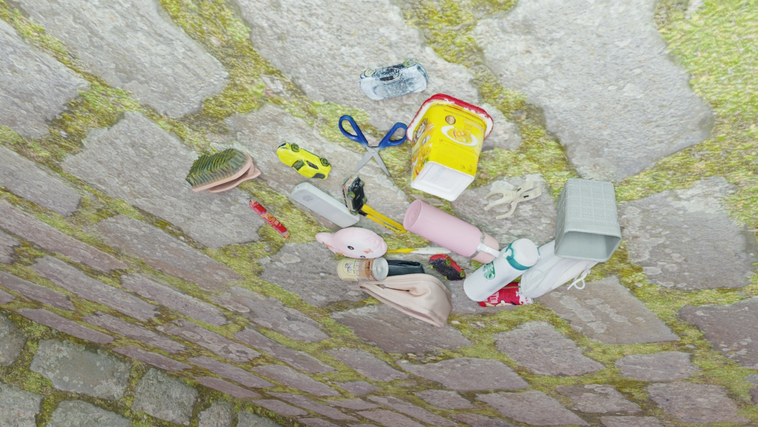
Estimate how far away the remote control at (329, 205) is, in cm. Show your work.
Opposite edges: (294, 186), (356, 222)
True size across the view ≈ 14.7 cm
Size in pixels = √((356 − 294)² + (222 − 186)²) = 72 px
Focal length ≈ 540 px
Depth = focal length × true size / size in pixels = 540 × 14.7 / 72 = 110.2 cm
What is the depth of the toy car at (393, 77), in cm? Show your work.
Opposite edges: (360, 87), (426, 73)
True size across the view ≈ 9.8 cm
Size in pixels = √((426 − 360)² + (87 − 73)²) = 67 px
Depth = focal length × true size / size in pixels = 540 × 9.8 / 67 = 79.0 cm
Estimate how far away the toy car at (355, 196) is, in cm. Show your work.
Opposite edges: (351, 175), (356, 214)
True size across the view ≈ 7.6 cm
Size in pixels = √((356 − 351)² + (214 − 175)²) = 39 px
Depth = focal length × true size / size in pixels = 540 × 7.6 / 39 = 105.2 cm
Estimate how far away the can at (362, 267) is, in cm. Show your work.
Opposite edges: (336, 269), (388, 268)
True size across the view ≈ 12.2 cm
Size in pixels = √((388 − 336)² + (269 − 268)²) = 52 px
Depth = focal length × true size / size in pixels = 540 × 12.2 / 52 = 126.7 cm
